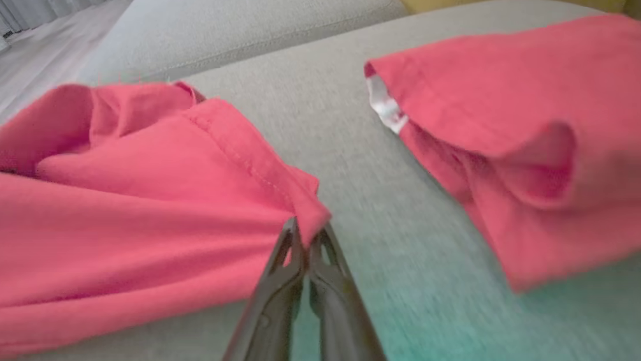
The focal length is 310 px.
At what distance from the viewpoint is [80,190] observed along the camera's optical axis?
0.451 feet

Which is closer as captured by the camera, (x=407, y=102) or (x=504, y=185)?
(x=504, y=185)

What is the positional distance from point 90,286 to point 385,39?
294 mm

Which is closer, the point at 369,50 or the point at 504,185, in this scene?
the point at 504,185

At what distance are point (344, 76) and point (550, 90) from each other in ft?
0.47

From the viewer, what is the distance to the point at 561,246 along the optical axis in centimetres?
10.0

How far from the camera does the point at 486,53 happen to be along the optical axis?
16.0cm

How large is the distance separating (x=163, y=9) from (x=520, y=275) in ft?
2.17

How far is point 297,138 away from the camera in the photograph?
0.19 meters

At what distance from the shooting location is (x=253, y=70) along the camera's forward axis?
11.30 inches

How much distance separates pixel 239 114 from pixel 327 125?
0.06 meters

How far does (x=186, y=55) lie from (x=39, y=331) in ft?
1.42

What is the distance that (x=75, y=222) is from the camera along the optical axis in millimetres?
131

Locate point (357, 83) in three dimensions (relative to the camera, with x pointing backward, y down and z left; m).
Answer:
(-0.233, -0.070, -0.026)

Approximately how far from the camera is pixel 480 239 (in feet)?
0.43

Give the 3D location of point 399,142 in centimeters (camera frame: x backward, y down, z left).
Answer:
(-17.7, -2.1, -4.3)

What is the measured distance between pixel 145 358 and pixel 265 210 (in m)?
0.07

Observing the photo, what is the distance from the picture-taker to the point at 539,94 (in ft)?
0.42

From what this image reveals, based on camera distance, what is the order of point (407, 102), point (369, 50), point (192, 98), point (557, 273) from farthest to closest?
point (369, 50)
point (192, 98)
point (407, 102)
point (557, 273)

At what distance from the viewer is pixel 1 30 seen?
104.04 inches

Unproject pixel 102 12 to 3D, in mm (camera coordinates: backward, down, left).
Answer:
(-2519, -1384, 1792)

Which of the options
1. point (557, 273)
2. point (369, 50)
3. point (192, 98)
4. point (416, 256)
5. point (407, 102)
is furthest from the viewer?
point (369, 50)

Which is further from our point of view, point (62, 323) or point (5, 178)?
point (5, 178)
